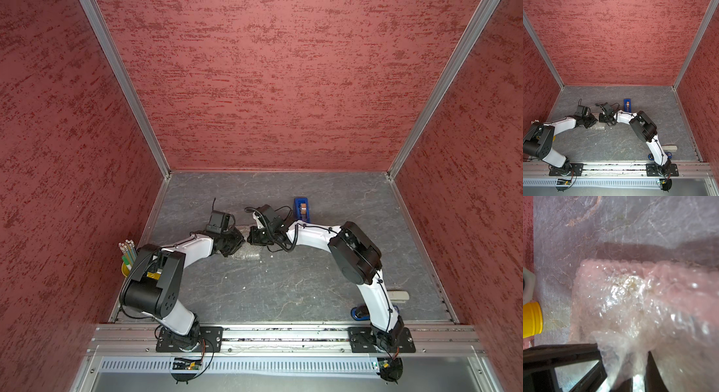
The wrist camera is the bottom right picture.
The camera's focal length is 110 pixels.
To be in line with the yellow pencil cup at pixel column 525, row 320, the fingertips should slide 29.6 centimeters left.
